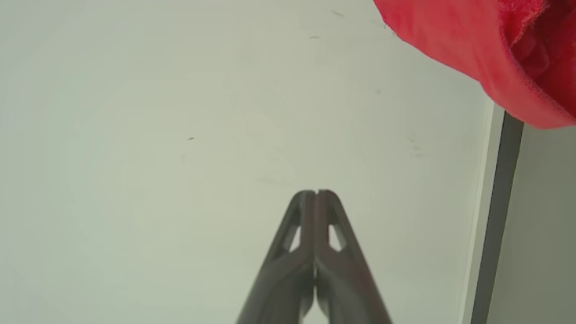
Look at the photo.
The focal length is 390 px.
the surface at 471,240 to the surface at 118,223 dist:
67.0 centimetres
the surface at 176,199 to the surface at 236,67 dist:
25.1 centimetres
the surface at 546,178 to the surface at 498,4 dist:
61.6 centimetres
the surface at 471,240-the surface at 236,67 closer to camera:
the surface at 236,67
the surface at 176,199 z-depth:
69.9 centimetres
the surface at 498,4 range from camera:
14.4 centimetres
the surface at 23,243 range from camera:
71.2 centimetres
